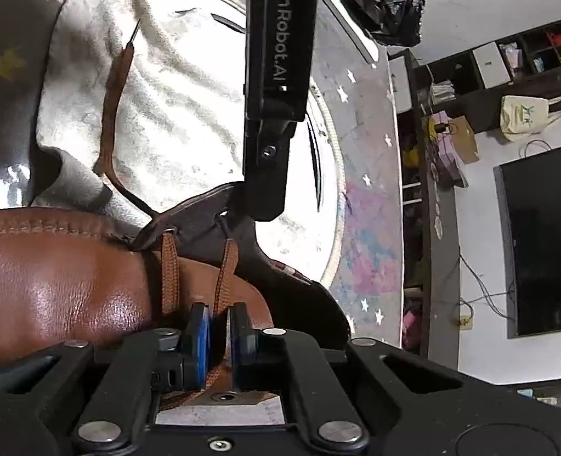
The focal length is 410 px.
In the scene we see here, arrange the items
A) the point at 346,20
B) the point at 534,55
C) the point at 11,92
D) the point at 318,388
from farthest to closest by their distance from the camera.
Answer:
1. the point at 534,55
2. the point at 346,20
3. the point at 11,92
4. the point at 318,388

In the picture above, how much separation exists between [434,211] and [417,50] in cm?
108.2

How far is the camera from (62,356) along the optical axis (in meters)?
0.07

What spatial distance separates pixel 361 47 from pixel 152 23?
41.3cm

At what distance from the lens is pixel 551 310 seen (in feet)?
5.79

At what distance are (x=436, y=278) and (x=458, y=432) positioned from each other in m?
1.98

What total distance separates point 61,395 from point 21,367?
15mm

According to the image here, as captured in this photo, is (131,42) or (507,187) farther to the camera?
(507,187)

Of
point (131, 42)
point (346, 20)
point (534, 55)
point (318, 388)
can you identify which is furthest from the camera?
point (534, 55)

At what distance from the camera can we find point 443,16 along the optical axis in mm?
2031

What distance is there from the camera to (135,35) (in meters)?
0.25

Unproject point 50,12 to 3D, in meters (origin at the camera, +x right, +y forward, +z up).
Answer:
(-0.138, 0.195, 0.134)

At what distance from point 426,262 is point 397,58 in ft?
4.36

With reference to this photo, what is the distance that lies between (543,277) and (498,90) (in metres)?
1.08

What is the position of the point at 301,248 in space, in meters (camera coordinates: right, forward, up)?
(0.019, 0.359, -0.018)

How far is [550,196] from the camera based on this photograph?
1935 millimetres

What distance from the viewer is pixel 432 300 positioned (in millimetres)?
1797

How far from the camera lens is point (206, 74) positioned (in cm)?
29.9

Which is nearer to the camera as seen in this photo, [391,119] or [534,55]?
[391,119]

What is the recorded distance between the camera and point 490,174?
226.7cm

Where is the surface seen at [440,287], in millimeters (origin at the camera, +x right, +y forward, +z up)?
(799, 1900, -297)

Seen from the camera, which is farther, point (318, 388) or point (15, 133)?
point (15, 133)

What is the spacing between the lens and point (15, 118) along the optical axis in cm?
17.5
